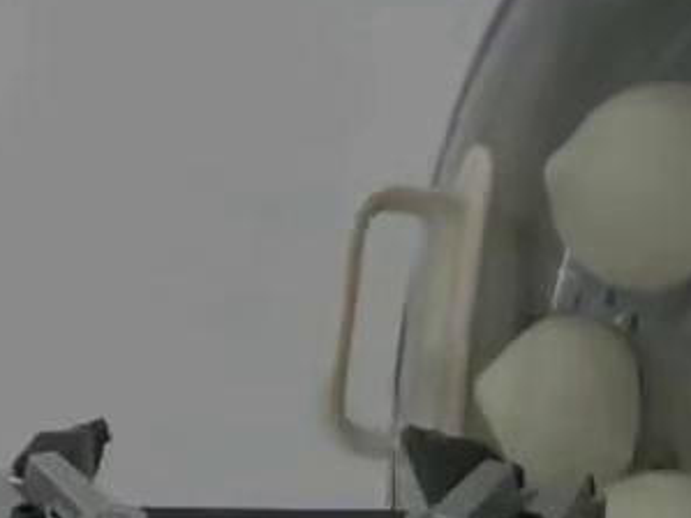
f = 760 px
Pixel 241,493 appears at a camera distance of 54 cm.
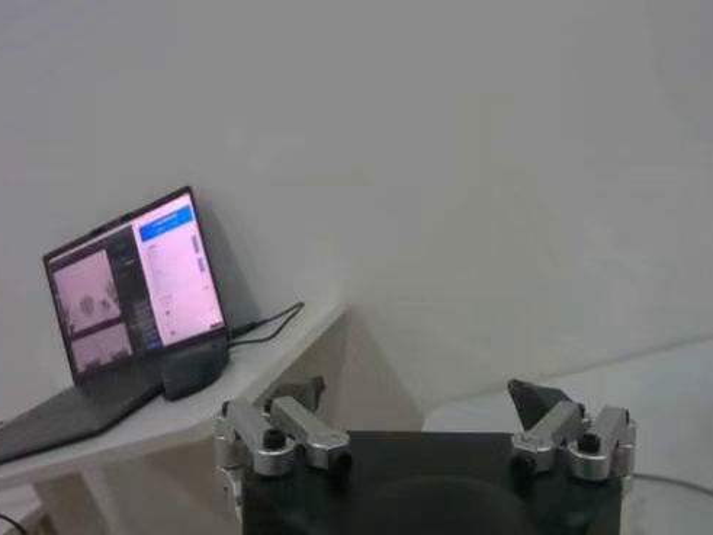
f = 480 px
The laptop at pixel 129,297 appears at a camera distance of 84 cm.
